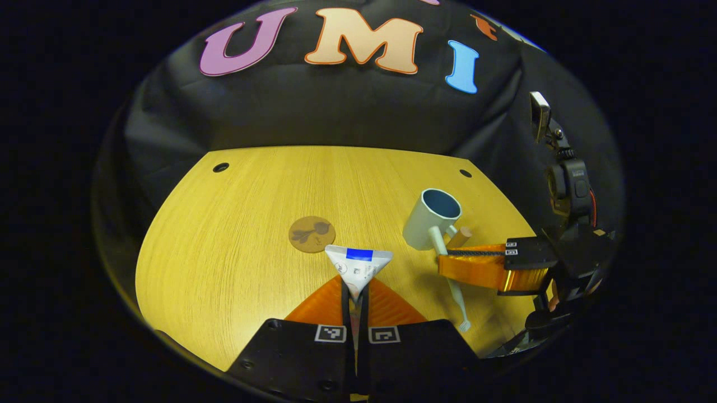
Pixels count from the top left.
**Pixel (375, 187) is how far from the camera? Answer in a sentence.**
Pixel (375, 187) sits about 47.0 centimeters away.

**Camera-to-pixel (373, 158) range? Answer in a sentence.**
Pixel (373, 158) sits about 60.0 centimeters away.

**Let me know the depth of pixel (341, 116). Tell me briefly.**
51.7 centimeters from the camera.

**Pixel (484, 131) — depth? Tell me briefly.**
63.3 centimeters from the camera.

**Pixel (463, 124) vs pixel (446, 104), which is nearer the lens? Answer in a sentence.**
Pixel (446, 104) is in front.

